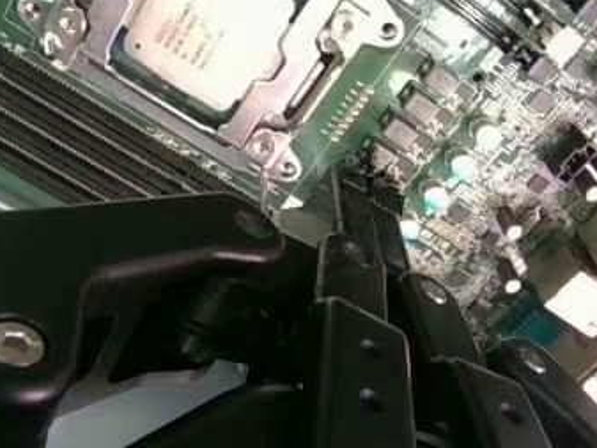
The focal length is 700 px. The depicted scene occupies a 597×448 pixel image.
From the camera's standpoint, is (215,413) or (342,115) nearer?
(215,413)

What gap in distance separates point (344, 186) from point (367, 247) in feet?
0.09

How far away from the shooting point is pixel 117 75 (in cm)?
22.1

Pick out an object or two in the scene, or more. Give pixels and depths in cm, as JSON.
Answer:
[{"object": "cpu cover", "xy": [307, 57], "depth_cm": 21.5}]

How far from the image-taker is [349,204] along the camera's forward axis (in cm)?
14.8

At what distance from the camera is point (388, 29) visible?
0.22 meters

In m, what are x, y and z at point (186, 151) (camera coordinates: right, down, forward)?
(-0.038, -0.024, 0.238)

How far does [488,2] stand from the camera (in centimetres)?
20.9

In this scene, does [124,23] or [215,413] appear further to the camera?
[124,23]

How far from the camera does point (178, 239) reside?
100 mm

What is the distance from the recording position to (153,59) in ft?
0.71

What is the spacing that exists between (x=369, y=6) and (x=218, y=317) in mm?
135

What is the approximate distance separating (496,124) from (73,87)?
13.8cm

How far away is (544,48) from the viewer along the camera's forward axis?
0.20m

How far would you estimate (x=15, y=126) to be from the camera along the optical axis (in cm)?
23.4

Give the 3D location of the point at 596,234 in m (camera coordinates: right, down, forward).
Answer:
(0.100, 0.004, 0.235)

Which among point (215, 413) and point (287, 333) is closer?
point (215, 413)

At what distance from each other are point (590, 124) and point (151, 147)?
0.475 feet
